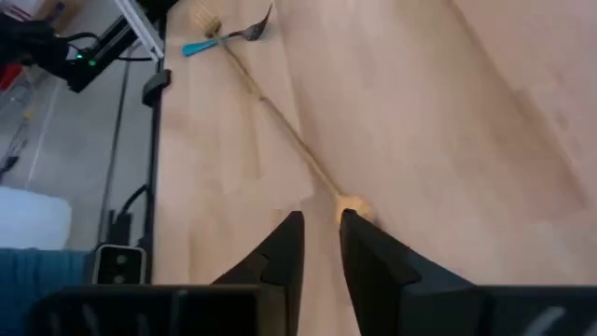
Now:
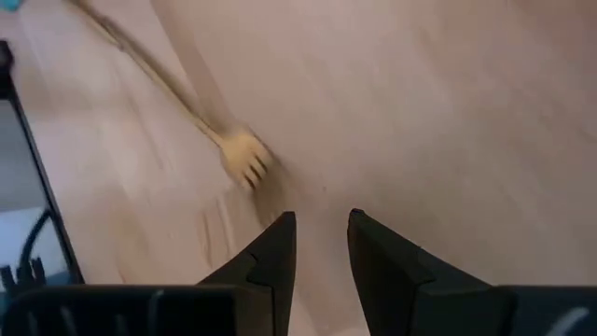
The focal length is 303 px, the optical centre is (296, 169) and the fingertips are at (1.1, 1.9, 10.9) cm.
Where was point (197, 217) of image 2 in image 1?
[274, 213]
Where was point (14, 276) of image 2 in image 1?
[114, 219]
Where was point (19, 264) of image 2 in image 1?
[119, 213]
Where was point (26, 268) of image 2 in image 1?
[123, 216]
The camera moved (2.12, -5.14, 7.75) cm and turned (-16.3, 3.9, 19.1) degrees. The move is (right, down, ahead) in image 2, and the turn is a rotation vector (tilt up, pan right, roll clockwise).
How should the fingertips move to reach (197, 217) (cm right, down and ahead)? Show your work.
Match in image 1: (274, 213)
Lens distortion: small
Corrected for the turn = (274, 213) rotated by (16.3, -3.9, -19.1) degrees = (255, 136)
Disparity in y = 136 − 217 = -81 px
Pixels from centre = 136 − 169 = -33 px
Depth = (focal length × move down − pixels from centre × move ahead) / disparity = (303 × (-5.14) − (-33) × 7.75) / (-81) = (-1557.42 − (-255.75)) / (-81) = -1301.67 / (-81) = 16.1 cm
Right of the camera = (x − centre x) × depth / focal length = (197 − 296) × 16.1 / 303 = -5.3 cm
Down from the camera = (y − centre y) × depth / focal length = (217 − 169) × 16.1 / 303 = 2.6 cm
From the fingertips = (right, down, depth) − fingertips = (-5.3, 2.6, 16.1) − (1.1, 1.9, 10.9) = (-6.4, 0.7, 5.2) cm
Would closing now pinch that exact spot? no
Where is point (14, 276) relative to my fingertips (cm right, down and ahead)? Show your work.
Match in image 1: (114, 219)
Lens distortion: small
Corrected for the turn = (114, 219) rotated by (16.3, -3.9, -19.1) degrees = (105, 195)
Disparity in x = 105 − 14 = 91 px
Pixels from centre = 105 − 296 = -191 px
Depth = (focal length × move right − pixels from centre × move ahead) / disparity = (303 × 2.12 − (-191) × 7.75) / 91 = (642.36 − (-1480.25)) / 91 = 2122.61 / 91 = 23.3 cm
Right of the camera ≈ -21.9 cm
Down from the camera ≈ 8.3 cm
From the fingertips = (right, down, depth) − fingertips = (-21.9, 8.3, 23.3) − (1.1, 1.9, 10.9) = (-23.0, 6.4, 12.4) cm
Would closing now pinch that exact spot? no
